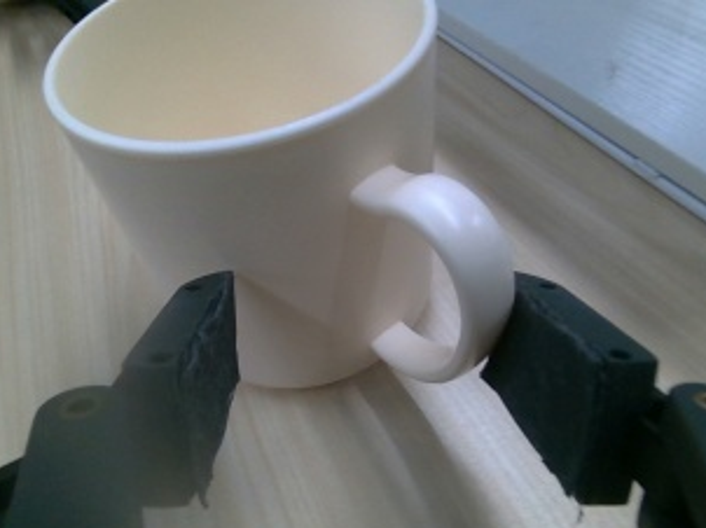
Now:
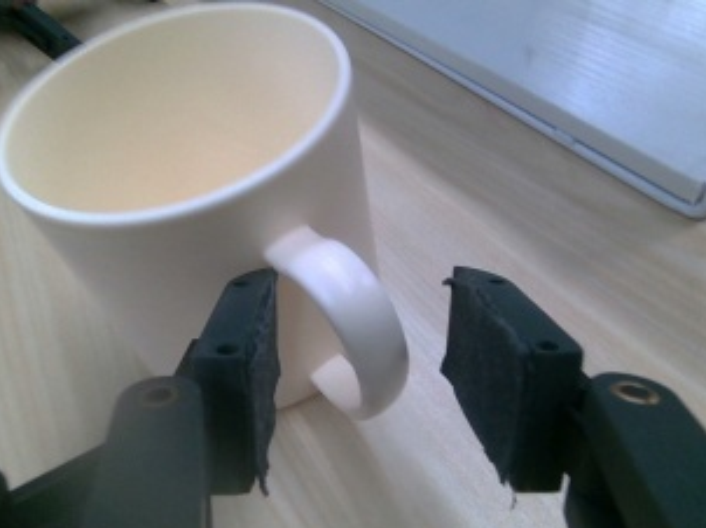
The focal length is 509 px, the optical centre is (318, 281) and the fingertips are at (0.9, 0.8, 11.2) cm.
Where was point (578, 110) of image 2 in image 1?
[666, 139]
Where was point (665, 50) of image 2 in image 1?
out of view
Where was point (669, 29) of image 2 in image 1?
out of view
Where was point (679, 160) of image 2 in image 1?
out of view
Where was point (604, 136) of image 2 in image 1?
[695, 172]
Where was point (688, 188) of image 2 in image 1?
out of view
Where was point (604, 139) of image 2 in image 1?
[695, 175]
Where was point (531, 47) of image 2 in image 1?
[616, 62]
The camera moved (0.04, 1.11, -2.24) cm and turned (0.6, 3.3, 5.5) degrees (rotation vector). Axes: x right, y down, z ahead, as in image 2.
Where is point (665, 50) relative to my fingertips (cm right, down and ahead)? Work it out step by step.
In image 1: out of view, so can't triangulate
Estimated depth ~ 21.7 cm
Right of the camera ~ 15.0 cm
Down from the camera ~ -10.0 cm
From the fingertips = (right, down, depth) - fingertips = (15.0, -10.0, 21.7) - (0.9, 0.8, 11.2) = (14.1, -10.8, 10.5) cm
Between the fingers? no
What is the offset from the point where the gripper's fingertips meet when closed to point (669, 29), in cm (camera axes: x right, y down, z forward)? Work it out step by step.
In image 1: out of view, so can't triangulate
Estimated depth ~ 22.5 cm
Right of the camera ~ 15.7 cm
Down from the camera ~ -11.3 cm
From the fingertips = (right, down, depth) - fingertips = (15.7, -11.3, 22.5) - (0.9, 0.8, 11.2) = (14.8, -12.1, 11.3) cm
Between the fingers? no
